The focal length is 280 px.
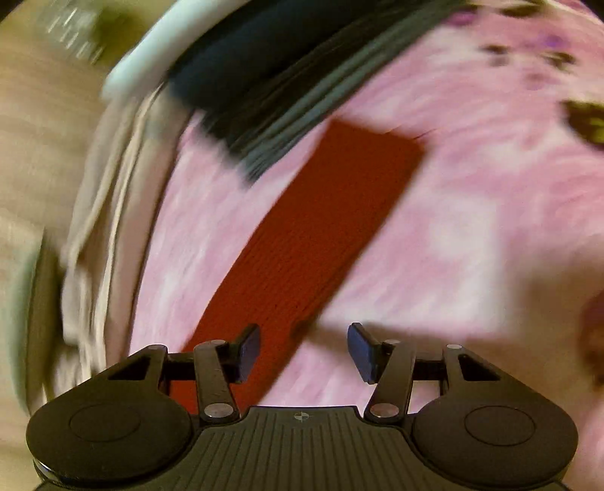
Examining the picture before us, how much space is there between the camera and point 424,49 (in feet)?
0.565

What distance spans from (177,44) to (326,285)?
21.5cm

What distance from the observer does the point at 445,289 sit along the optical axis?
0.448ft

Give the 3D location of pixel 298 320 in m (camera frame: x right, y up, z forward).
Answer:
(-0.001, -0.042, 0.198)

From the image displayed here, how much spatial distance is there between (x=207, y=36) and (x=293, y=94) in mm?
93

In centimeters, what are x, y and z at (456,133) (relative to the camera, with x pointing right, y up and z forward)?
(10.0, 8.2, 14.7)

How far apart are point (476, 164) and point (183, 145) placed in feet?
1.718

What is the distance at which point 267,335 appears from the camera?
0.705 ft

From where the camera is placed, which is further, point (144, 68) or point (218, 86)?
point (218, 86)

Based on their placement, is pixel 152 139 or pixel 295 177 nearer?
pixel 295 177

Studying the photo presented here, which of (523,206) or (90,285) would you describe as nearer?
(523,206)

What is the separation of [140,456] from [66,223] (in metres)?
0.606

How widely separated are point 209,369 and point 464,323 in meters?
0.122

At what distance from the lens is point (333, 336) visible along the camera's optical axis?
17.8cm

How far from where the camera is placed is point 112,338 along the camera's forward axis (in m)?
0.437

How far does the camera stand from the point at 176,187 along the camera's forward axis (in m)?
0.455

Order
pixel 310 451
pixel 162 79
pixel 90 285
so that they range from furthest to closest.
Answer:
pixel 90 285 > pixel 162 79 > pixel 310 451

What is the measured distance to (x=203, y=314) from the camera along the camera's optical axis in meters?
0.283

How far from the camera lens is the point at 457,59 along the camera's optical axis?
15.1cm

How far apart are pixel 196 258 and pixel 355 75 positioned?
0.886ft

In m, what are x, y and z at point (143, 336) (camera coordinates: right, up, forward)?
(-0.269, -0.129, 0.420)

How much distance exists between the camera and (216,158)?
1.212 feet

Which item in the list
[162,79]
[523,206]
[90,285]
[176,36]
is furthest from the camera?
[90,285]
